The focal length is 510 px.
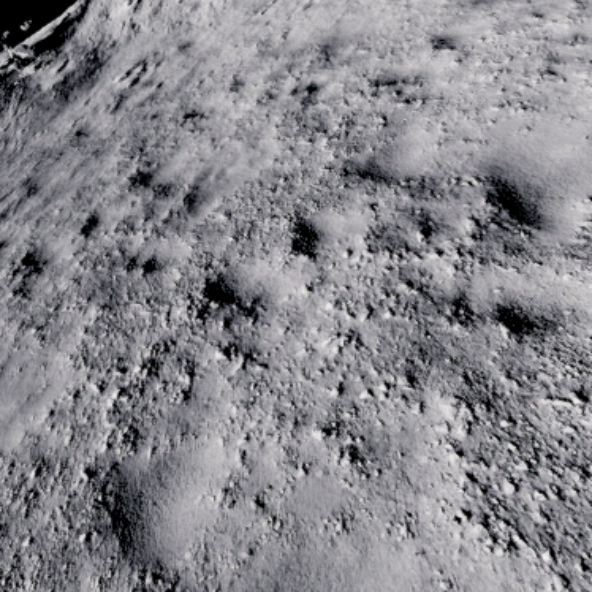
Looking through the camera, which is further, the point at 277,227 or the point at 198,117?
the point at 198,117

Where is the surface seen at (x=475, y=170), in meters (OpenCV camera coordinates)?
(1.72, -1.21, 4.93)

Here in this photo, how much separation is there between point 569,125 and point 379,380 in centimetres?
319

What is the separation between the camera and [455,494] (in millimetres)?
2862

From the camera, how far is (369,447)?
3.26 m

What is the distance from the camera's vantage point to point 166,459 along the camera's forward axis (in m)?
3.78

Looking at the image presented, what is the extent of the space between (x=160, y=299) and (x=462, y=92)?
14.1ft

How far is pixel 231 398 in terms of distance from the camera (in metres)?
4.00

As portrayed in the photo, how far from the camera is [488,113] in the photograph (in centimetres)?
555

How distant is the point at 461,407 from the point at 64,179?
928 cm

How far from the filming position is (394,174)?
5428mm

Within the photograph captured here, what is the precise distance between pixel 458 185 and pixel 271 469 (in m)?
3.15

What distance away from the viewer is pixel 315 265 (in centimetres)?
483

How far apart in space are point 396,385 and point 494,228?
5.51 feet

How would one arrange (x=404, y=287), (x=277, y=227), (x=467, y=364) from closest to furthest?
1. (x=467, y=364)
2. (x=404, y=287)
3. (x=277, y=227)

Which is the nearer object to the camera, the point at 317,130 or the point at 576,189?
the point at 576,189

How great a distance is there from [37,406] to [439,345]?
380cm

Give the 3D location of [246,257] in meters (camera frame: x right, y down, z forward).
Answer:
(-0.54, -0.41, 5.37)

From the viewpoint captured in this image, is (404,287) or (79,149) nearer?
(404,287)

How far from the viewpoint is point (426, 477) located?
2.99 meters

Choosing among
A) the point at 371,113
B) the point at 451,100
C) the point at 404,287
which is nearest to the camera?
the point at 404,287

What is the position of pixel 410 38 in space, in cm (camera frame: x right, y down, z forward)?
(175, -395, 784)

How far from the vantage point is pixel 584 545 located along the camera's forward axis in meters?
2.49
